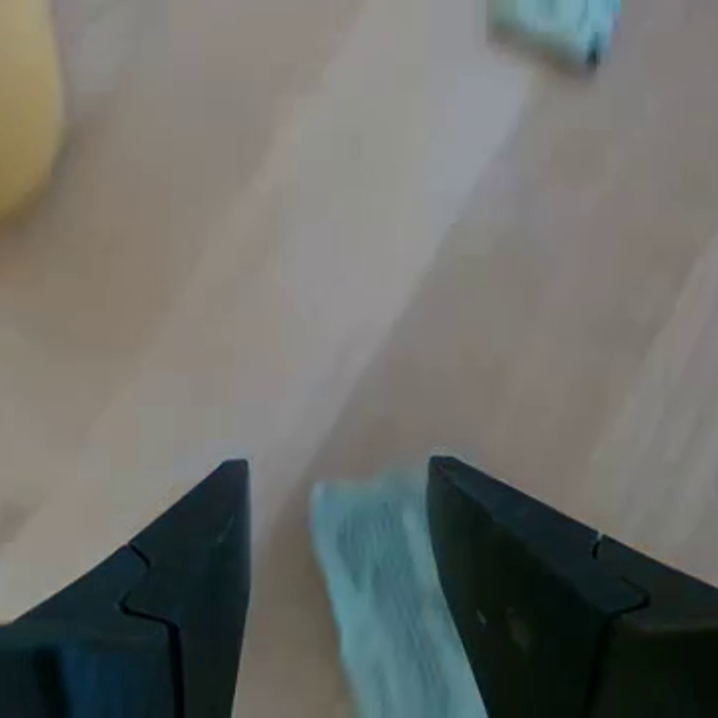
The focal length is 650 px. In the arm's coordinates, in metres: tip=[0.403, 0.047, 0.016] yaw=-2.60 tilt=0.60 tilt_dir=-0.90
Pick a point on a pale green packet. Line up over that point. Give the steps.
Pale green packet: at (373, 579)
Spot straight below the gripper: (334, 487)
Offset right in the image ≈ 0.008 m
Offset up in the image ≈ -0.018 m
Image right, in the arm's axes = (cos(yaw), sin(yaw)) = (cos(-2.60), sin(-2.60)) = (-0.857, -0.516)
Image up, in the arm's axes = (-sin(yaw), cos(yaw)) = (0.516, -0.857)
Move = offset right · image right + offset up · image up = 0.008 · (-0.857, -0.516) + (-0.018) · (0.516, -0.857) = (-0.016, 0.011) m
Goal = tip + move = (0.403, 0.047) + (-0.016, 0.011) = (0.387, 0.058) m
Length of the move = √((-0.016)² + 0.011²) = 0.019 m
Already lined up (within 0.02 m)? 0.019 < 0.02, so yes
